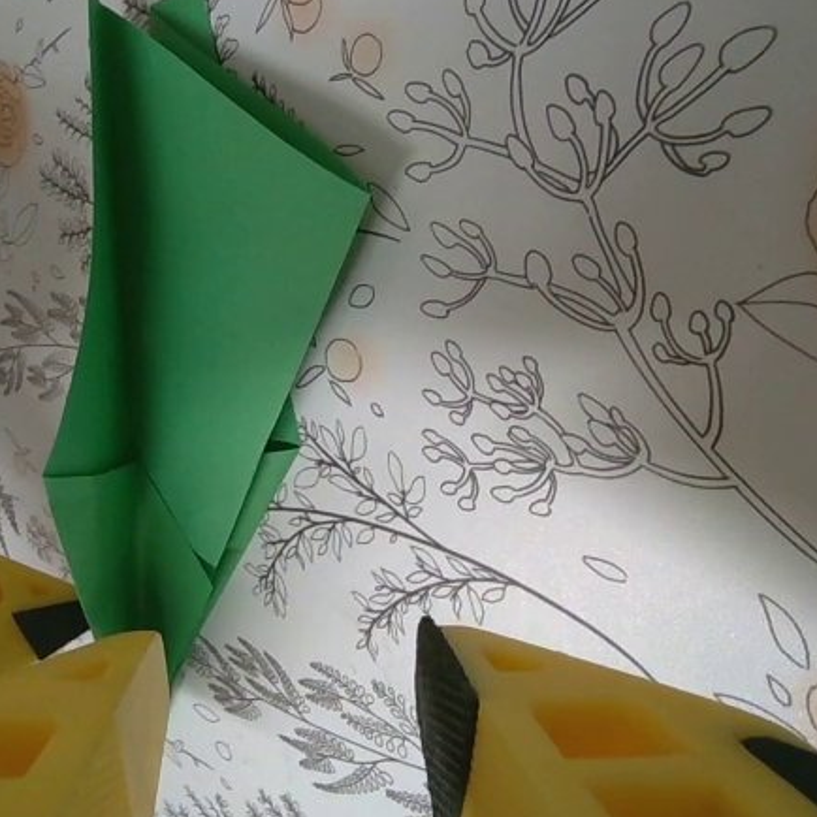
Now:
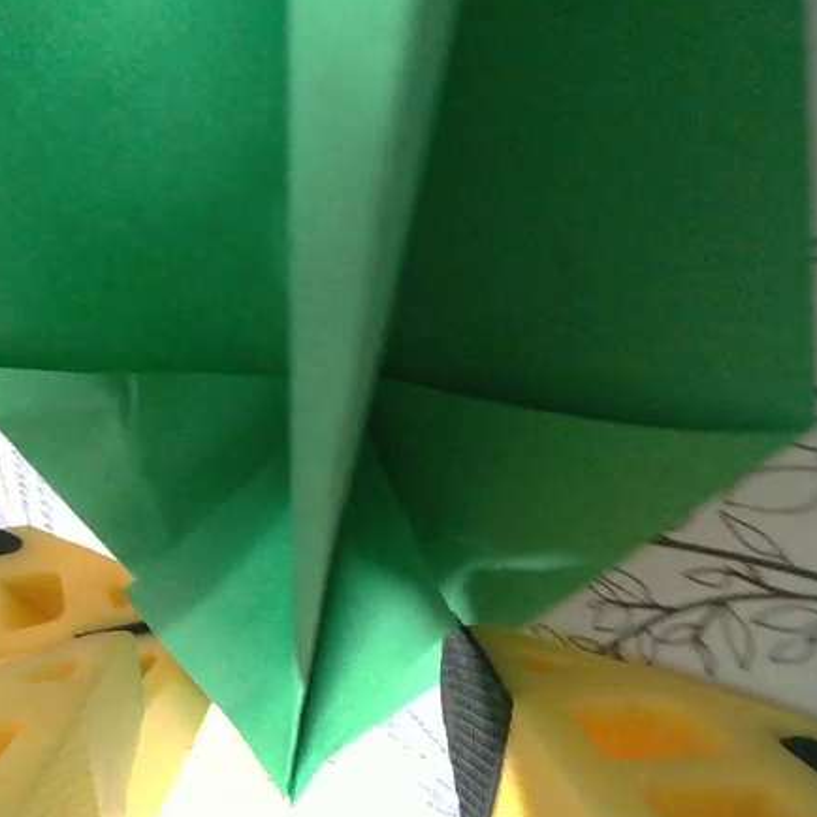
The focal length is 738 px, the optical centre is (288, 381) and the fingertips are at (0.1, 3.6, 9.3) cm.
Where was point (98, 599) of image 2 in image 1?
[24, 592]
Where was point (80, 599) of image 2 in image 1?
[12, 592]
